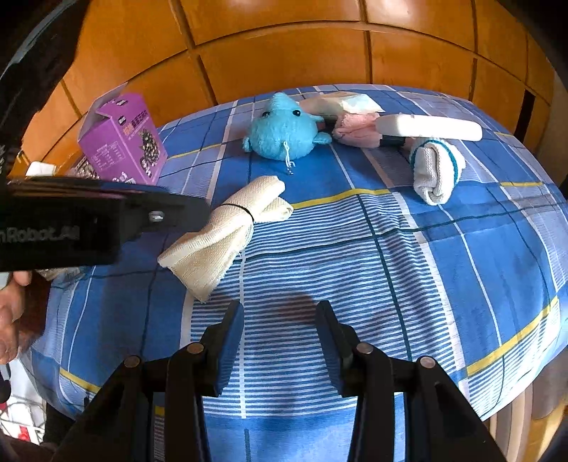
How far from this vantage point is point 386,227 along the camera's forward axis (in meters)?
0.15

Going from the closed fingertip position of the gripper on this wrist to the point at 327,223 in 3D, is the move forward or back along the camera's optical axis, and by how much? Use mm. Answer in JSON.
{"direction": "forward", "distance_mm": 32}

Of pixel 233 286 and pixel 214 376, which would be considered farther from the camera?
pixel 233 286

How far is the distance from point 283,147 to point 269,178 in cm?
5.8

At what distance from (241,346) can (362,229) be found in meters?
0.11

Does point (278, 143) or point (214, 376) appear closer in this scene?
point (214, 376)

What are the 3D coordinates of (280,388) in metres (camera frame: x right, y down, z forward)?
(0.001, 0.076, 0.101)

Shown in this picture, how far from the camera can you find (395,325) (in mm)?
108

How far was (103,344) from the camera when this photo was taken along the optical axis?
0.416 ft

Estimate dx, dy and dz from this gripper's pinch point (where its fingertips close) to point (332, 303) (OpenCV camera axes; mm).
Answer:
(31, -4, -5)

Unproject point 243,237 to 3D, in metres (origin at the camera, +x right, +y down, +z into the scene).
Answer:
(-0.024, -0.007, 0.148)

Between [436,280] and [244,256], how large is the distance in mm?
135

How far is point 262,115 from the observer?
19.4 centimetres

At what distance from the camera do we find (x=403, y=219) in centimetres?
14.9

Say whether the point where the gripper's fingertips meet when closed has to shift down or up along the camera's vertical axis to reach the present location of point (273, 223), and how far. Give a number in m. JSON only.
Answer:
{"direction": "up", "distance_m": 0.056}

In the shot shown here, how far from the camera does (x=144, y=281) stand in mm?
157

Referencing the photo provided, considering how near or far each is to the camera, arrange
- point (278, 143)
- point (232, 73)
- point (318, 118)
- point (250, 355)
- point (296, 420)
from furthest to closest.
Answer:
point (232, 73)
point (318, 118)
point (278, 143)
point (250, 355)
point (296, 420)

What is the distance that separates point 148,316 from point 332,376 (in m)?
0.14

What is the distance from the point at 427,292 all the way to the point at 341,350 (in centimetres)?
8.1

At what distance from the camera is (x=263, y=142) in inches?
7.60

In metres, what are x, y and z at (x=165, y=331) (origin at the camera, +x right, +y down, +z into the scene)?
(-0.079, 0.057, 0.129)

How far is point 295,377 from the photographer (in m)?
0.10

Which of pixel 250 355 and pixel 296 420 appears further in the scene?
pixel 250 355

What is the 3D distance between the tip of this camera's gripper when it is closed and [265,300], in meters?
0.01

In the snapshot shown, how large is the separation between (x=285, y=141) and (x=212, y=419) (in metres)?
0.23

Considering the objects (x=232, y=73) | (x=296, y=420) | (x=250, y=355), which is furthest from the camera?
(x=232, y=73)

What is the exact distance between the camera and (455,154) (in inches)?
5.11
